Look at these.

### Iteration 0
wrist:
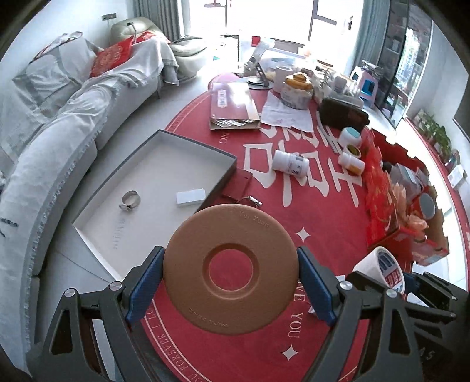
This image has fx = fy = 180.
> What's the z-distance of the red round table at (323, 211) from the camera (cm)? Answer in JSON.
{"answer_cm": 30.1}
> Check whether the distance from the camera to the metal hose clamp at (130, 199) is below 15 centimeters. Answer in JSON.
{"answer": false}
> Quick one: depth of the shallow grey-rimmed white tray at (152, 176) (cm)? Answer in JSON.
{"answer_cm": 33.8}
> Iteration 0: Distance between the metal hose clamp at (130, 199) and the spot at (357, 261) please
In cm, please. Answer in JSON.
{"answer_cm": 42.9}

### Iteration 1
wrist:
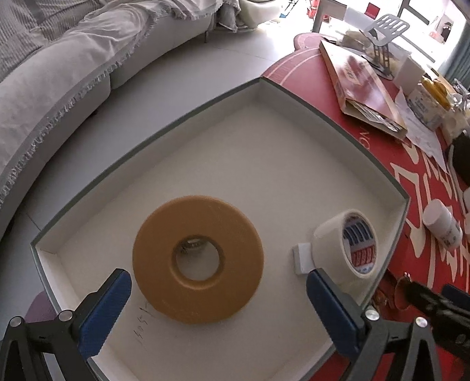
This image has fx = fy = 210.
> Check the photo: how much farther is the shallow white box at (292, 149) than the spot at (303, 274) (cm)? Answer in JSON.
{"answer_cm": 5.9}
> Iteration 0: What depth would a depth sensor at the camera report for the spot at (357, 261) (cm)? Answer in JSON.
{"answer_cm": 24.7}

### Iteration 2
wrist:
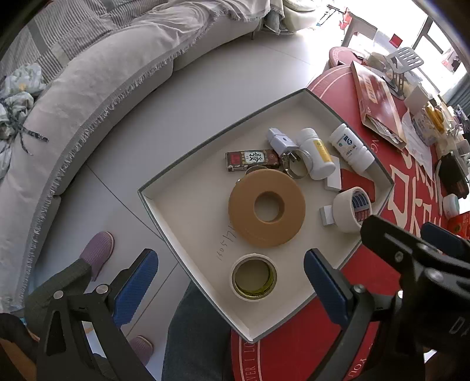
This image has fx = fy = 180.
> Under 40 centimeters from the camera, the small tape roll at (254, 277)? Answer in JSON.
{"answer": true}
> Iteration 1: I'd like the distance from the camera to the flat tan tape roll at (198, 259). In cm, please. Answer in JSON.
{"answer_cm": 14.4}
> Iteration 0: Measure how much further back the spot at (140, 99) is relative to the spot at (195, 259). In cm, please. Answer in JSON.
{"answer_cm": 95.6}
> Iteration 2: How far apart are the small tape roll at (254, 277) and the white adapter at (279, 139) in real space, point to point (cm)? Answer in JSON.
{"answer_cm": 16.4}
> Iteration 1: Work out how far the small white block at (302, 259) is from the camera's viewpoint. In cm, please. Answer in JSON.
{"answer_cm": 14.2}
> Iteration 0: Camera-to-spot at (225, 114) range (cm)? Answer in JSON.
{"answer_cm": 42.4}
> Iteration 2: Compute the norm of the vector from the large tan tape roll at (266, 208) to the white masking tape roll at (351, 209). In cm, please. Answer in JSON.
{"answer_cm": 9.8}
